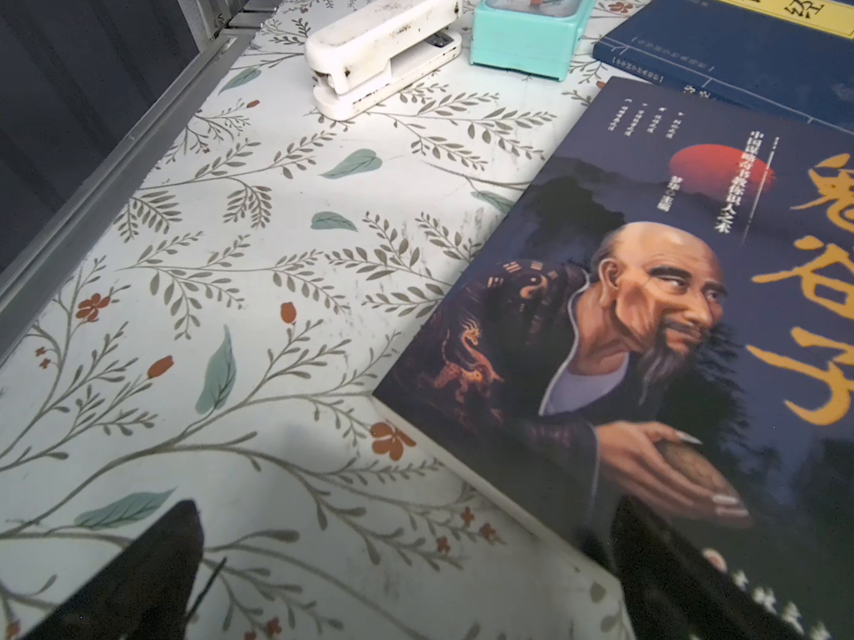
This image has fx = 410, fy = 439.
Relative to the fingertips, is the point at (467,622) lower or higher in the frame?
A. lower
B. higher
A
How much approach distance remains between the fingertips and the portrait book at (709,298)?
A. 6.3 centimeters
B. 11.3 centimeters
A
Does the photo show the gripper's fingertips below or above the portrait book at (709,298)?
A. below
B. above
A
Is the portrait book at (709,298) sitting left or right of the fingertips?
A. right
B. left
A
